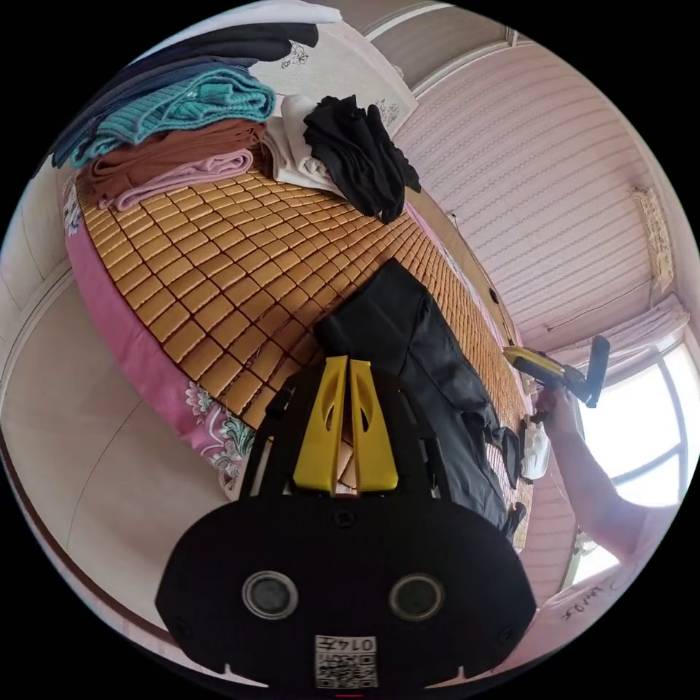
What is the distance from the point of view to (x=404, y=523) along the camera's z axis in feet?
0.145

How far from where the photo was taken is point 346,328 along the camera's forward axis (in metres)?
0.278

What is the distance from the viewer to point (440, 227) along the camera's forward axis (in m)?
1.002

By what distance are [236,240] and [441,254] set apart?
2.666 ft

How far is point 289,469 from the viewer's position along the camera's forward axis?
0.062 meters

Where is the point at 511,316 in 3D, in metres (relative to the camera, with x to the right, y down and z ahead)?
(1.540, -0.392, 1.647)

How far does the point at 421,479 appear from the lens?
6.0 cm

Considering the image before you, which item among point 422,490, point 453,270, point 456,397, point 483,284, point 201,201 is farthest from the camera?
point 483,284

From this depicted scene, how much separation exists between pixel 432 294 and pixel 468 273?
0.673 metres

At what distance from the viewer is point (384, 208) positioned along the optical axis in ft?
1.289

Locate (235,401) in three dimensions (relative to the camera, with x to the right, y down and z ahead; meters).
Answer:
(-0.116, 0.044, 0.180)

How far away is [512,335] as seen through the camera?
53.38 inches

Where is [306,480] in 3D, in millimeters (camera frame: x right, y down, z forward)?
(-16, 41, 60)

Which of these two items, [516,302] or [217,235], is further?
[516,302]

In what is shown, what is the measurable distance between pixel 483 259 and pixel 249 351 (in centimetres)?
196.8

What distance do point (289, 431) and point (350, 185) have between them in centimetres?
46.0

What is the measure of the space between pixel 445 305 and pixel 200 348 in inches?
24.11

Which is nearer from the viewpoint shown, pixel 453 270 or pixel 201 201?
pixel 201 201

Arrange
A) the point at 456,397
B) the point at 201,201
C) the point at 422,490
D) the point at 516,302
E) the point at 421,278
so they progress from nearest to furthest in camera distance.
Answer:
the point at 422,490 < the point at 201,201 < the point at 456,397 < the point at 421,278 < the point at 516,302

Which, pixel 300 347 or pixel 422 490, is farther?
pixel 300 347

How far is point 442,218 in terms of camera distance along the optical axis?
116.7cm

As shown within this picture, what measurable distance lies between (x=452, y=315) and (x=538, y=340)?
1907 millimetres

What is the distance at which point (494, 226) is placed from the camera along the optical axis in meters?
1.253
